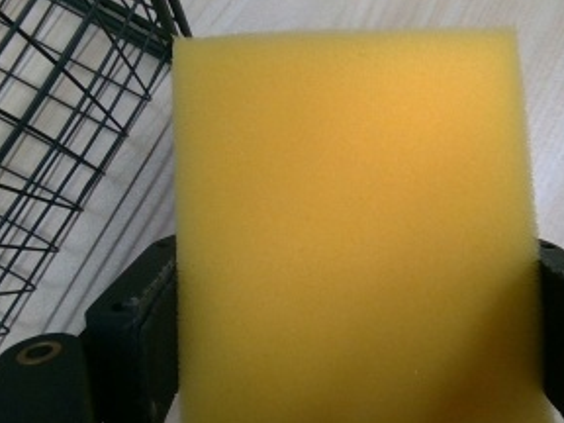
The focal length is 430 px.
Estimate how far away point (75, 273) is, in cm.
12.6
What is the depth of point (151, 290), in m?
0.07
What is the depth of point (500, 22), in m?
0.14
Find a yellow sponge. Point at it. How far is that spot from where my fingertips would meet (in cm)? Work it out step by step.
Where the fingertips would meet: pixel (347, 257), depth: about 11.4 cm
Yellow sponge: pixel (359, 322), depth: about 7.7 cm
Ahead = object depth - fingertip depth = 7.7 - 11.4 = -3.7 cm
Right of the fingertips: about -0.1 cm
Down from the fingertips: about 0.9 cm
Straight-line distance = sqrt(ahead^2 + right^2 + down^2) = sqrt((-3.7)^2 + (-0.1)^2 + 0.9^2) = 3.8 cm
